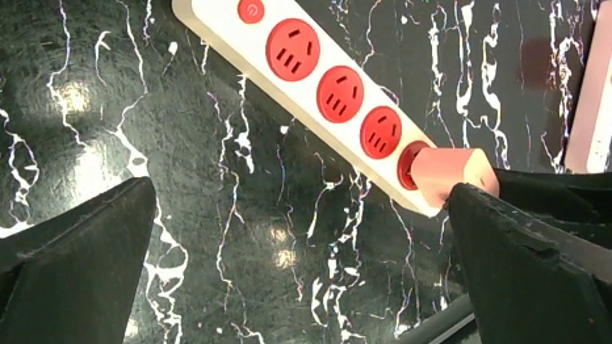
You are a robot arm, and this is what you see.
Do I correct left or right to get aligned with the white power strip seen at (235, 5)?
Left.
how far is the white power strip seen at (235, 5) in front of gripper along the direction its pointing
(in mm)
146mm along the approach axis.
